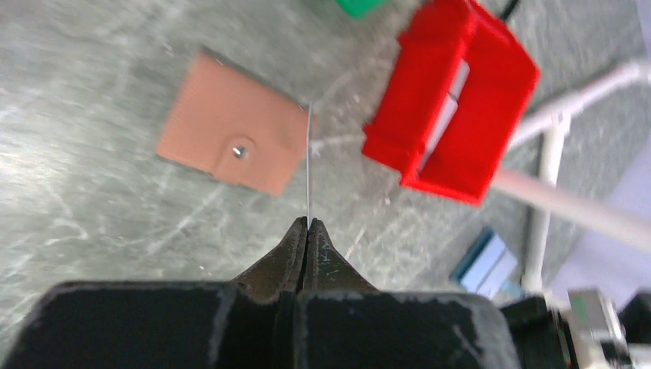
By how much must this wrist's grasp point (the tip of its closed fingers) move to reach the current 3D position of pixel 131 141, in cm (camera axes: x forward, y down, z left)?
(8.4, -5.0, 13.1)

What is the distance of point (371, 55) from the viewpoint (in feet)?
1.00

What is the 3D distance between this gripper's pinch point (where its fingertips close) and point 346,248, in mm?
234

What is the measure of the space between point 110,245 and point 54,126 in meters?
0.09

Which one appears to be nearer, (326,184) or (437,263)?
(326,184)

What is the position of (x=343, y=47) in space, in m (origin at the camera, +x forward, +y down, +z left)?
(0.288, -0.121, -0.016)

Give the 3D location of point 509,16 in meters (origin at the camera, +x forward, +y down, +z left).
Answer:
(0.362, -0.187, -0.204)

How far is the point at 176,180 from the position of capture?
25.7 cm

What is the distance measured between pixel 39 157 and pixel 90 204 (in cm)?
4.3

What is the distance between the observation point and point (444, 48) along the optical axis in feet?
0.85

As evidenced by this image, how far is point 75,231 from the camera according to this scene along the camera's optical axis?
0.24 m

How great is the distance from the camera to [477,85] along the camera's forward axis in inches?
13.75

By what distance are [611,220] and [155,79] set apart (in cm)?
37.0

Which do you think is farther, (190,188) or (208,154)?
(190,188)

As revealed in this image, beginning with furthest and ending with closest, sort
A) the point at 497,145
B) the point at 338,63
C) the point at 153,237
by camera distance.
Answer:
the point at 497,145, the point at 338,63, the point at 153,237

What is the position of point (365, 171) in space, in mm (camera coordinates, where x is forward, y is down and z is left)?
(349, -15, -43)

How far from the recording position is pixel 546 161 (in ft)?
1.62

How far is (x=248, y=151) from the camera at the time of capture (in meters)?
0.25

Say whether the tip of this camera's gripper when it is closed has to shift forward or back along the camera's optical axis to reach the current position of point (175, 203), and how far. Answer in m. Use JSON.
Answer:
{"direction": "forward", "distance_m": 0.114}

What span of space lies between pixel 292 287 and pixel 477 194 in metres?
0.30

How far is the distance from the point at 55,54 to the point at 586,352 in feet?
1.54

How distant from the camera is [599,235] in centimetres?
73.9

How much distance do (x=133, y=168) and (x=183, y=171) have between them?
3.4 cm

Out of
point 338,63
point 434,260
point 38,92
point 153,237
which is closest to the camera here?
point 38,92

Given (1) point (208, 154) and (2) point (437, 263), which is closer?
(1) point (208, 154)

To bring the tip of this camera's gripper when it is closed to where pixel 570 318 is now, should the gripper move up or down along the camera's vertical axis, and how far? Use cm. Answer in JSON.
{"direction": "down", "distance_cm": 10.9}

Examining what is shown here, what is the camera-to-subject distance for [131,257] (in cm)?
26.1
